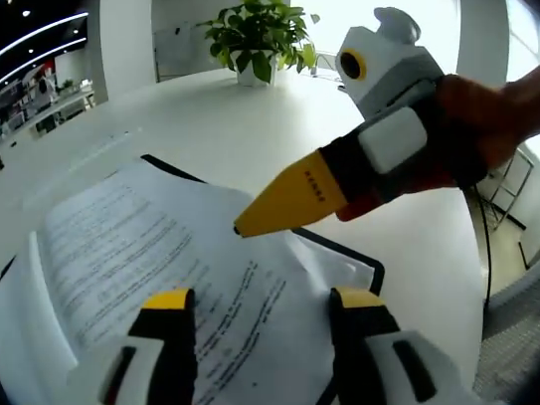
the printed page at <141, 245> camera range (cm): 14.0
depth margin the spot at pixel <186, 68> over the spot at pixel <114, 238> (cm): 224.8
the spot at pixel <337, 290> distance from lens (cm): 10.8
the spot at pixel <310, 366> range from camera (cm): 8.6
